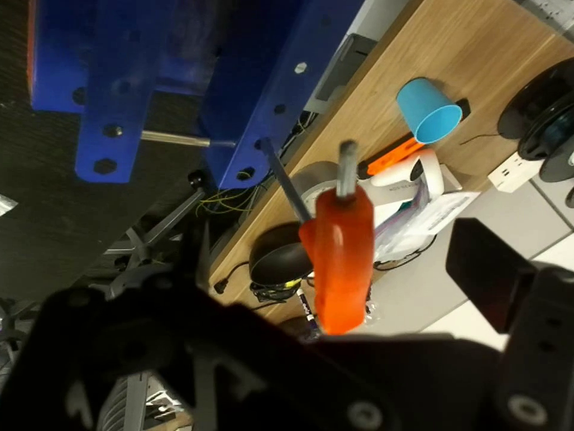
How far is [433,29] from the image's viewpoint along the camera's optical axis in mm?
646

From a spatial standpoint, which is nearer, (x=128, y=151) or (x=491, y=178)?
(x=128, y=151)

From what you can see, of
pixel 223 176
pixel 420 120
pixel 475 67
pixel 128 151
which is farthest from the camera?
pixel 475 67

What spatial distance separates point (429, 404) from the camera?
7.9cm

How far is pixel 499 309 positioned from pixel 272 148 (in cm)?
12.0

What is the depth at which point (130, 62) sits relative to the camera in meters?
0.16

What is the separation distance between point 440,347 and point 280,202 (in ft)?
2.54

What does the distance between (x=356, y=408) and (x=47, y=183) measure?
289 millimetres

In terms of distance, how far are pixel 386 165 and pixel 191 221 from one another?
4.256ft

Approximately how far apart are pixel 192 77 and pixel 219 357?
0.695ft

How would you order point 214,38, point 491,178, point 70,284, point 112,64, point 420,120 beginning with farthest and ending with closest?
point 491,178, point 420,120, point 70,284, point 214,38, point 112,64

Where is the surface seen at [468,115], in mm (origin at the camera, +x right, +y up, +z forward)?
(335, 186, 836)

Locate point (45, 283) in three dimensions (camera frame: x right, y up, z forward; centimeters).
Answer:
(-21.8, -6.1, 38.4)

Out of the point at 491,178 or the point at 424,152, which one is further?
the point at 491,178

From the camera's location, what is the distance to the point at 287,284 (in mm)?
1076

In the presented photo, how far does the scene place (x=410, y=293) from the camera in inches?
52.42

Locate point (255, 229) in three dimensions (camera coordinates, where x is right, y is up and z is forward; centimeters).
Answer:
(-6.8, -2.9, 91.2)

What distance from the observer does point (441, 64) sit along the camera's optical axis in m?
0.71

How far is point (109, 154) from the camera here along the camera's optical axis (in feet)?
0.60

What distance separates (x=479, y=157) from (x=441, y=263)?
38.0 centimetres

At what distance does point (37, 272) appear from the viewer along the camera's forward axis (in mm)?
365

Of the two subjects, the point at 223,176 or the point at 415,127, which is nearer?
the point at 223,176

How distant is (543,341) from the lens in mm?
87
